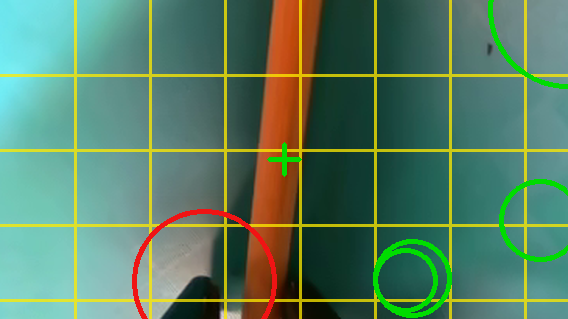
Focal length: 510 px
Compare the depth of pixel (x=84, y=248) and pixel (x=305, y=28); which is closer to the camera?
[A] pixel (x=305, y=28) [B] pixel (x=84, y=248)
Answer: A
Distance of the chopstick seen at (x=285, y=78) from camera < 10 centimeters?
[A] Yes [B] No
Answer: A
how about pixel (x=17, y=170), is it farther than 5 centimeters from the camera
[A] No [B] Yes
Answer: B
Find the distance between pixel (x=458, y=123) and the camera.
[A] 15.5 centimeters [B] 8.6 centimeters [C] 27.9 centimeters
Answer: B
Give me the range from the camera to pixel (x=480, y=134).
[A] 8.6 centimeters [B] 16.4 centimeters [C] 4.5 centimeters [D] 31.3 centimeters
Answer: A
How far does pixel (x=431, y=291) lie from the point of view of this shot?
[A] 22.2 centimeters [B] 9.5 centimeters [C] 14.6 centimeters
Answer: B
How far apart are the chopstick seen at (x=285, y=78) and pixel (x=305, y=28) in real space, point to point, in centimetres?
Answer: 0.9 centimeters
